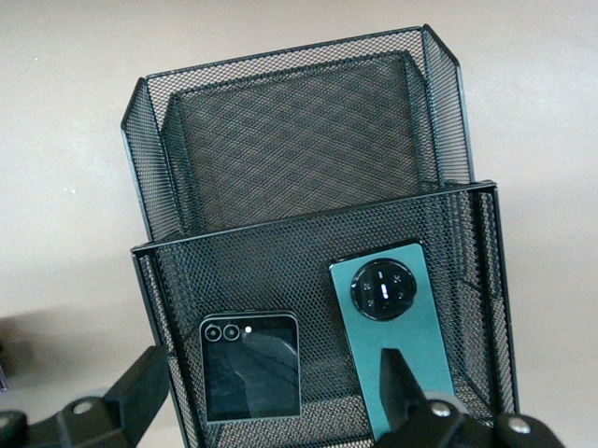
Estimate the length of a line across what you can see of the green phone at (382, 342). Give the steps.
Actual span ~ 6.6 cm
Endpoints: (351, 350), (439, 328)
Apparent span = sqrt((439 - 351)**2 + (350 - 328)**2) = 91 px
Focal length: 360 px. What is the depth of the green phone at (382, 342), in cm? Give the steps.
Depth = focal length * actual span / apparent span = 360 * 6.6 / 91 = 26.1 cm
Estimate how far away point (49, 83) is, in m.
0.37
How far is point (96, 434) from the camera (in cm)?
9.4
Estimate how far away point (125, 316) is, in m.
0.41
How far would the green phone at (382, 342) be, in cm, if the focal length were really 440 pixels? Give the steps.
Depth = focal length * actual span / apparent span = 440 * 6.6 / 91 = 31.9 cm
